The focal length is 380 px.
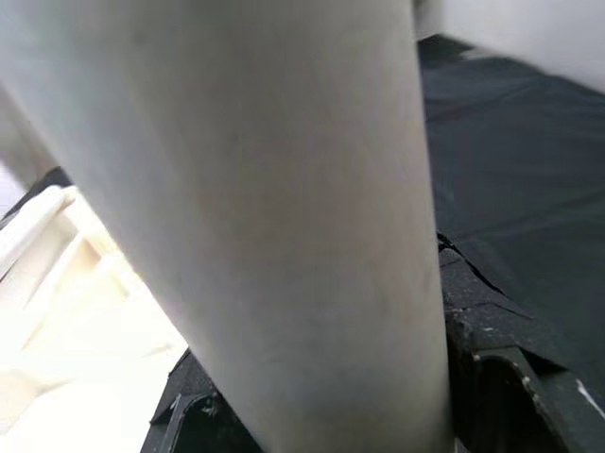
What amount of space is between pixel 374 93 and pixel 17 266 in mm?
444

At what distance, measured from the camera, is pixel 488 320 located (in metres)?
0.061

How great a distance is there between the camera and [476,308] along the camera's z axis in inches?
2.47

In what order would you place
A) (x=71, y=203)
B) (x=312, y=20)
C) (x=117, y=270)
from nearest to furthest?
1. (x=312, y=20)
2. (x=117, y=270)
3. (x=71, y=203)

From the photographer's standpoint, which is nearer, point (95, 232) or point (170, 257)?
point (170, 257)

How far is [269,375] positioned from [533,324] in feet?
0.137

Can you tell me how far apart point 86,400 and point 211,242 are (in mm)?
262

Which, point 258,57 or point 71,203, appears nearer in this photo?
point 258,57

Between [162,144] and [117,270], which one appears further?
[117,270]

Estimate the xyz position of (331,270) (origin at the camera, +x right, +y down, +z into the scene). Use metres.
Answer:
(0.004, 0.006, 0.050)

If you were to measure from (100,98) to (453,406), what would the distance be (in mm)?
68

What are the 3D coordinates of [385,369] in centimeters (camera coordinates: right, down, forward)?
(1.2, 2.1, 5.3)

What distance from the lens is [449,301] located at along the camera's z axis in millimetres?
65

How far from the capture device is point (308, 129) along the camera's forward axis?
4.4 cm

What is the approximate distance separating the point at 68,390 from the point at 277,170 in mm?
289

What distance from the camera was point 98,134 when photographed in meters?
0.044

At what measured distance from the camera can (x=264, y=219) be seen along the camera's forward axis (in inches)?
1.82

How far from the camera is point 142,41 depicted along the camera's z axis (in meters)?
0.039

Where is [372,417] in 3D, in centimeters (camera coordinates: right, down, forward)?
(1.0, 2.8, 5.5)

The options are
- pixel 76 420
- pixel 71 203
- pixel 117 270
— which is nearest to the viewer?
pixel 76 420

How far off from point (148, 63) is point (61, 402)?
0.287 metres

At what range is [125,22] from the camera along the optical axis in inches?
1.51

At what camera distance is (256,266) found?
0.049m
